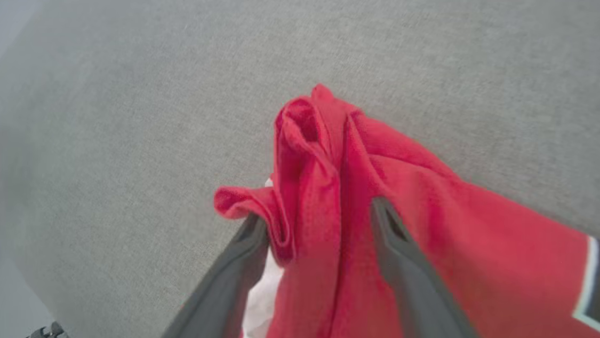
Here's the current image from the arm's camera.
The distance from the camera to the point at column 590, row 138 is 139 millimetres.
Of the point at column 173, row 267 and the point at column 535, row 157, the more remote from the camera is the point at column 173, row 267.
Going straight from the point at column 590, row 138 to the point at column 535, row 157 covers 35 millimetres.
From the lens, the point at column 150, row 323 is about 197 millimetres away.
